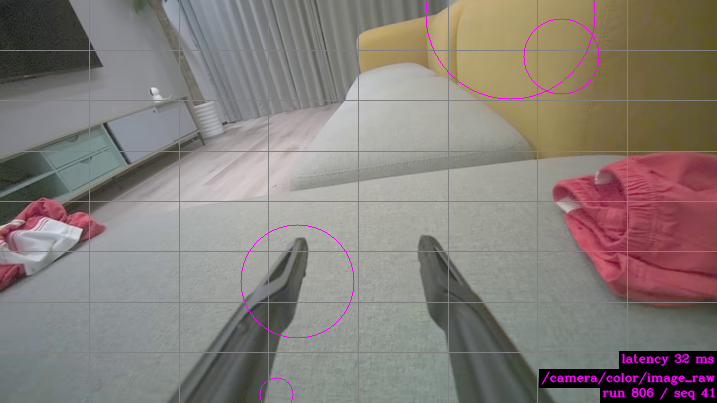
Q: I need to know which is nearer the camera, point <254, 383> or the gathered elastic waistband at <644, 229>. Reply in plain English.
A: Point <254, 383>, by the look of it.
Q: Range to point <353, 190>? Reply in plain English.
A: That's 40.9cm.
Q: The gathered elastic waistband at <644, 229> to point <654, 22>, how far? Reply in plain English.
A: Roughly 42.6cm.
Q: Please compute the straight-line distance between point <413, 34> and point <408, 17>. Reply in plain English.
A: Estimated: 93.0cm.
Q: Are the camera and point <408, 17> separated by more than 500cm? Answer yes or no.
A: no
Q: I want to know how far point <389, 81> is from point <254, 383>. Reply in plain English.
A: My estimate is 160.4cm.
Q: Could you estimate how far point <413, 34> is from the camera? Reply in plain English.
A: The depth is 232.2cm.
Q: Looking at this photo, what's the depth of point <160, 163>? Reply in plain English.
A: I'd estimate 257.0cm.
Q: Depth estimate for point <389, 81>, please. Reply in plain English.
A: Roughly 144.7cm.
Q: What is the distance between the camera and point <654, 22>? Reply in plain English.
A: It's 36.8cm away.
